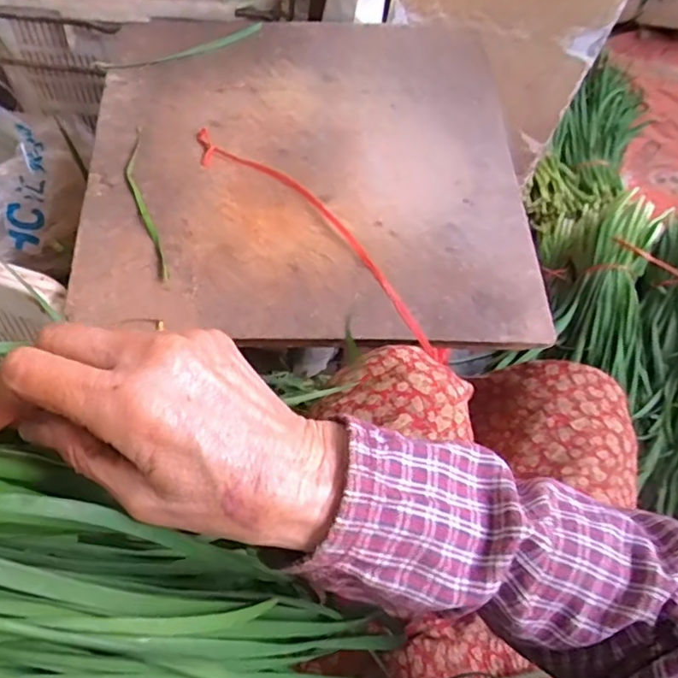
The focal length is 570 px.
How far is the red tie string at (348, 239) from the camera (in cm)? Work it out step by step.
Edge pixels: (196, 139), (447, 351)
Physical span ≈ 30.8 cm
Span in pixels = √((447 − 196)² + (351 − 139)²) = 329 px
Distance from the camera = focal length × physical span ÷ span in pixels = 570 × 30.8 ÷ 329 = 53.4 cm
